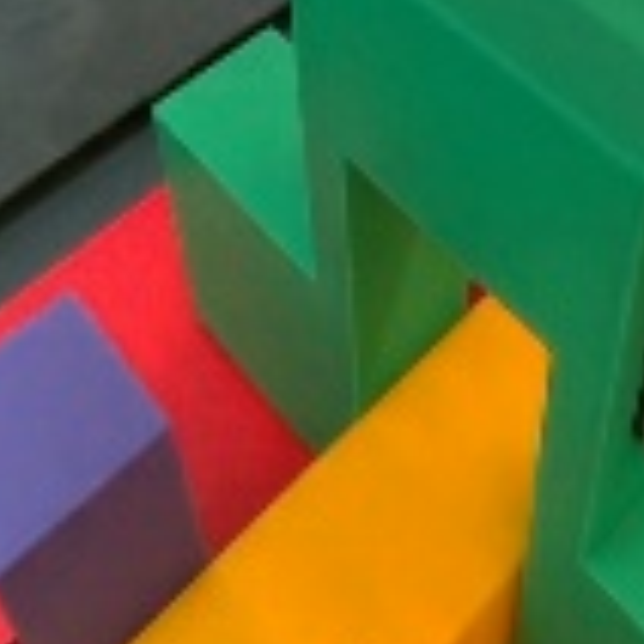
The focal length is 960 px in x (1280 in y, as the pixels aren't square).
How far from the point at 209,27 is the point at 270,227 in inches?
7.76

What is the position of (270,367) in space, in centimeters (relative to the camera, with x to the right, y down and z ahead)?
(-1.0, 0.8, 20.7)

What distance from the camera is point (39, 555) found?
138mm

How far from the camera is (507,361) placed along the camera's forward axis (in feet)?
0.585

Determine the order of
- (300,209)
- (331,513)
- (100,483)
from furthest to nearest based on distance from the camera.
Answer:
(300,209), (331,513), (100,483)

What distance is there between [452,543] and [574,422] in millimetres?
38

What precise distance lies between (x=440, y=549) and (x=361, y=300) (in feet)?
0.117

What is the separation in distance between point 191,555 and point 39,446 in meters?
0.030

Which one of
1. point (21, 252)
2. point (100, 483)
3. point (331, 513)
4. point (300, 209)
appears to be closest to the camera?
point (100, 483)

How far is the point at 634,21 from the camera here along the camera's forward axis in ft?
0.377

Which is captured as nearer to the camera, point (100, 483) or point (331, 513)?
point (100, 483)

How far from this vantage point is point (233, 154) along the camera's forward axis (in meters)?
0.194

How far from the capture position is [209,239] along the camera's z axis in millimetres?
205

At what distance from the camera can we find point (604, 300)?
0.113 metres

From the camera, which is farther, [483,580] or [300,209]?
[300,209]

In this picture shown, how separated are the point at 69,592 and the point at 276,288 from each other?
0.063 meters

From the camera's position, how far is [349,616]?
15.4 centimetres

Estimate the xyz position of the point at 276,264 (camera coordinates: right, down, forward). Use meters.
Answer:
(-0.008, -0.008, 0.184)

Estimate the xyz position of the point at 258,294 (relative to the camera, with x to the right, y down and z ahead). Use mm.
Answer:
(-12, -4, 197)

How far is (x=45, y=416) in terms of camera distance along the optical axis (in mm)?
147

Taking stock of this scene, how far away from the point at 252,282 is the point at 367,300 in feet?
0.116

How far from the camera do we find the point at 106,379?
0.491 feet

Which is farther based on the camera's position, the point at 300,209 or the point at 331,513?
the point at 300,209
